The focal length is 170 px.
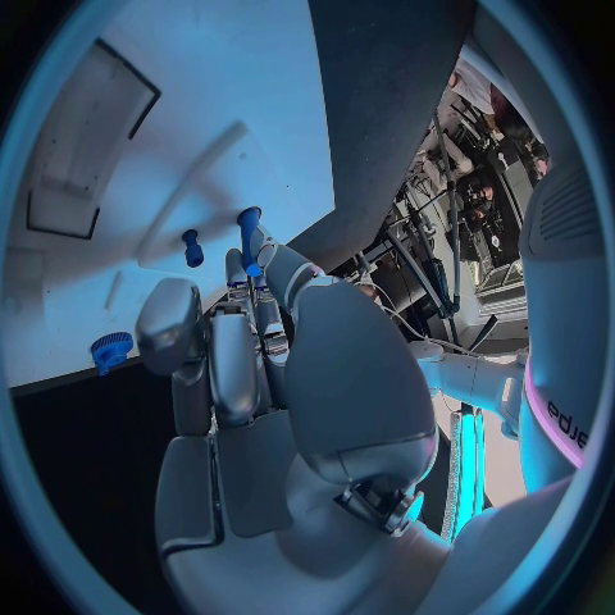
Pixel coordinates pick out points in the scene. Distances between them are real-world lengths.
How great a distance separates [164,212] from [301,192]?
0.121 meters

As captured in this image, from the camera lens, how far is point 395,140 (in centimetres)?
14.4

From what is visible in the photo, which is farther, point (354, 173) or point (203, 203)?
point (354, 173)

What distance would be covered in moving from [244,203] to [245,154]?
3.6cm

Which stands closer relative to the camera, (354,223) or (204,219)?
(204,219)

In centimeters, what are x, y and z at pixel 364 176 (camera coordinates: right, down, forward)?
(7.8, -13.3, 18.7)

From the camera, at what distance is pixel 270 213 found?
15.4 cm

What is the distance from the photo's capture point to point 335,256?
1.514 feet

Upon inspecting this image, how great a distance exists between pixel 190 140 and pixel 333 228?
0.259m

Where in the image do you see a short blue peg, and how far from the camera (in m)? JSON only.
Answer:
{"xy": [192, 245], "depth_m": 0.105}

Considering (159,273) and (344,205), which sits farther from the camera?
(344,205)

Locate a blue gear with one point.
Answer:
(112,349)

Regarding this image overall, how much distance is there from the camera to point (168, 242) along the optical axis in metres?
0.101

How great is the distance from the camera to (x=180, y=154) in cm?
6.2

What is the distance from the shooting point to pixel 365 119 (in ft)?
0.353

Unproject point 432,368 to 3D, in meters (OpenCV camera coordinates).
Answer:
(0.314, 0.119, 0.338)

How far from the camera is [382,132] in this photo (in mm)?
128

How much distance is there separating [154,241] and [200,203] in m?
0.041

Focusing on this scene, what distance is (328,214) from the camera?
23.2cm
